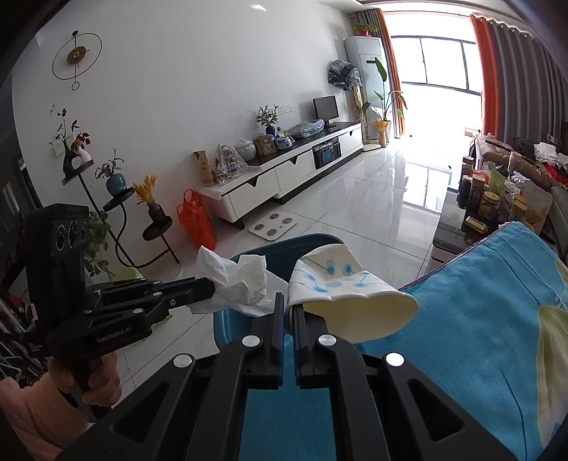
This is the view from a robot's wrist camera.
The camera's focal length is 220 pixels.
In camera coordinates, pixel [425, 358] has a depth of 13 cm.
The vector from pixel [386, 322] to pixel [110, 146] has a length of 171 cm.
In this image, the depth of pixel [468, 270] is roughly 17 cm.
The estimated depth of pixel [370, 113] from the camera is 246 cm.
From the viewpoint of this photo, pixel [386, 322] is 12 cm away.
Ranking pixel [110, 146] and pixel [267, 381] by depth, the farther comes out as pixel [110, 146].
The camera sees pixel [435, 192] at a depth of 161 cm.
The actual distance between pixel [435, 192] and pixel [468, 270] is close to 193 cm.
